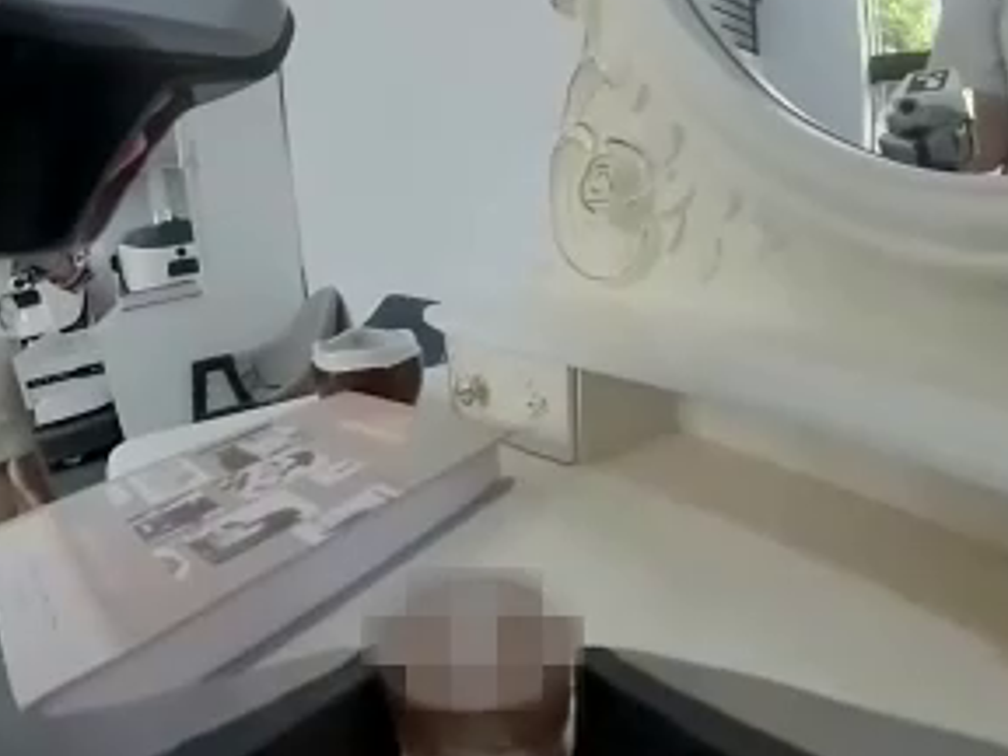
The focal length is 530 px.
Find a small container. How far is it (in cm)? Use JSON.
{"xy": [369, 362], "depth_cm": 43.1}
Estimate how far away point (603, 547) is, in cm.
26.6
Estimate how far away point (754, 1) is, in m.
0.287
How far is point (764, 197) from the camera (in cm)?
29.3
